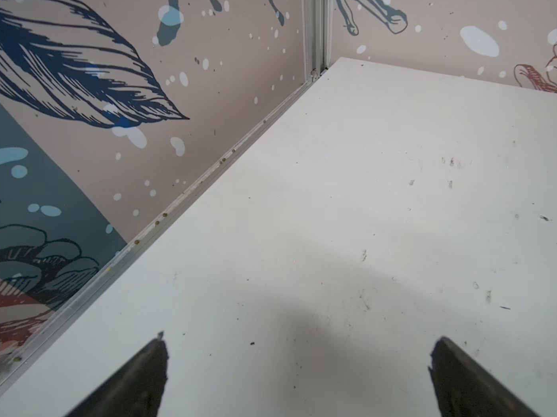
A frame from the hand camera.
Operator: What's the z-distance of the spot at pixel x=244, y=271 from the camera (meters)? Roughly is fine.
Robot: 0.24
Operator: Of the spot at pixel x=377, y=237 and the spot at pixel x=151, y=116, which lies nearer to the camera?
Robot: spot at pixel x=377, y=237
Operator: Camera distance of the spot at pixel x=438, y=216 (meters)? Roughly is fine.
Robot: 0.25
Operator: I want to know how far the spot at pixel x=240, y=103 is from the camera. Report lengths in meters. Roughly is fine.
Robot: 0.42
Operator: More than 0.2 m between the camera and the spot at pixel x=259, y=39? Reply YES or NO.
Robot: YES
